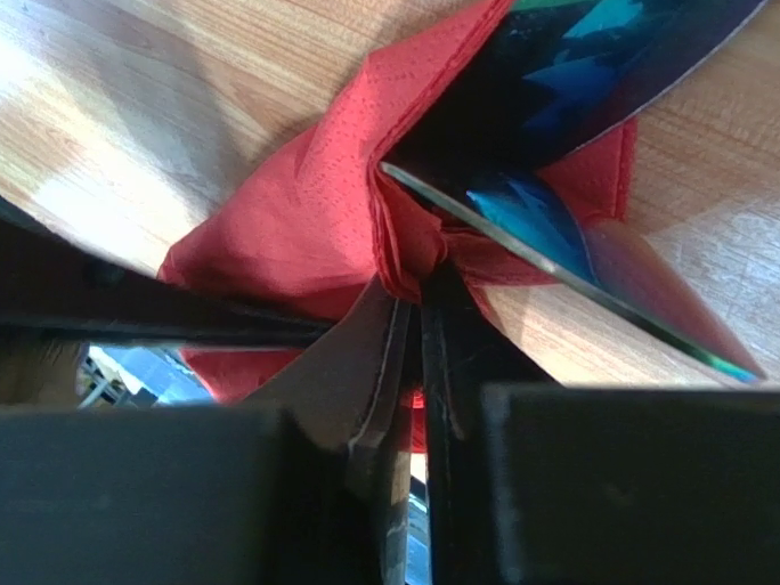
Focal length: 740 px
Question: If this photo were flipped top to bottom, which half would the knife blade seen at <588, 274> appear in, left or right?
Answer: right

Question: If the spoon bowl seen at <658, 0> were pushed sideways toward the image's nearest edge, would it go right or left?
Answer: right

